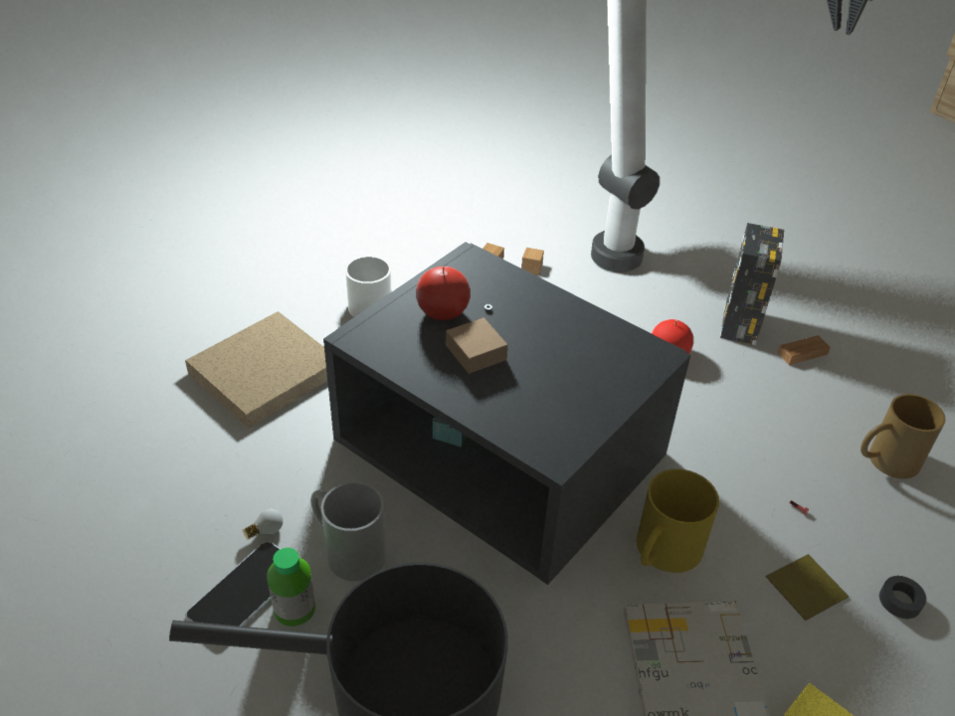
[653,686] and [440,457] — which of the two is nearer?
[653,686]

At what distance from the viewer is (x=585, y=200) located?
1.924 meters

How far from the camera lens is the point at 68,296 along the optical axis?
1.646 meters

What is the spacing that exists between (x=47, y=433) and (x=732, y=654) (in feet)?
3.323

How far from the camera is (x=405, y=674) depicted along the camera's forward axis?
113.8cm

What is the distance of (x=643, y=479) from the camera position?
1.380 metres

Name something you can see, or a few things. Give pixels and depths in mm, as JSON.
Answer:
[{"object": "box", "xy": [261, 368], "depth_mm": 1486}, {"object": "bottle", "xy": [290, 588], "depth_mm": 1136}]

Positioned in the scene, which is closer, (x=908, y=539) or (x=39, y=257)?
(x=908, y=539)

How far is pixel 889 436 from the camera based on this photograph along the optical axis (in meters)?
1.369

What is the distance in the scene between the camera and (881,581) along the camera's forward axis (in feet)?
4.147

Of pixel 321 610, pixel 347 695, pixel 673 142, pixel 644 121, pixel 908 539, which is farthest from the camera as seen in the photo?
pixel 673 142

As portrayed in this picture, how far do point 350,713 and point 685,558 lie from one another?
0.480m

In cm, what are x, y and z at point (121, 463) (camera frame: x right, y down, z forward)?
(-51.3, 15.3, 137.2)

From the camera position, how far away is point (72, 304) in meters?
1.631

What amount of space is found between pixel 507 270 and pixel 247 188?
0.748 meters

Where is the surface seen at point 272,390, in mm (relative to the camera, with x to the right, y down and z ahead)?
(-313, 49, 1451)

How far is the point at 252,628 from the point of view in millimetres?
1037

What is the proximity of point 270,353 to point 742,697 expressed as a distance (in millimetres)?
855
